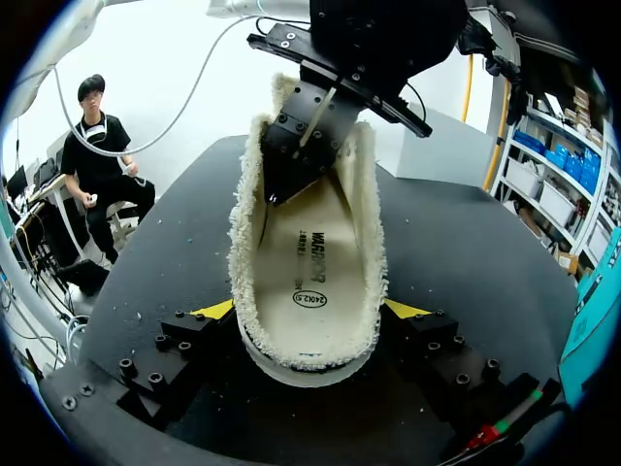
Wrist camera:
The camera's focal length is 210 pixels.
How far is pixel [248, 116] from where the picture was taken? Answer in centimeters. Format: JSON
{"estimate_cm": 123}
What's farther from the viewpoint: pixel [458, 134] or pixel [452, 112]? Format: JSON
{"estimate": "pixel [452, 112]"}
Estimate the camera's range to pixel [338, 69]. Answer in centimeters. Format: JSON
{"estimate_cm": 9}
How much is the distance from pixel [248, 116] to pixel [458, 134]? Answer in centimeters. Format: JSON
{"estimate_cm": 134}
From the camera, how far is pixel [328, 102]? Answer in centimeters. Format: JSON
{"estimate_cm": 11}
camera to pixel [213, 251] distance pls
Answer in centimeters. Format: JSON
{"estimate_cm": 16}
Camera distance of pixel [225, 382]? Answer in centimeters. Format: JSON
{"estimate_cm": 8}
